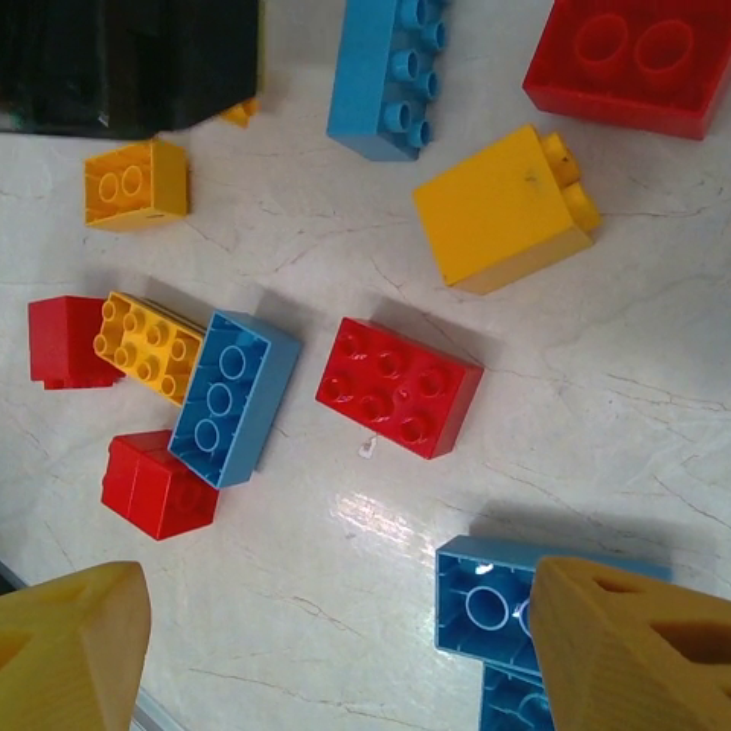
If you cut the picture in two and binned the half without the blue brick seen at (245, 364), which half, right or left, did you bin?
Right

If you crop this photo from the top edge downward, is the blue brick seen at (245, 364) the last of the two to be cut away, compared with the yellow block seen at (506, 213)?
Yes

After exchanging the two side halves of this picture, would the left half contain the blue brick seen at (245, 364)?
No

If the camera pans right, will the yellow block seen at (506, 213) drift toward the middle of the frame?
Yes

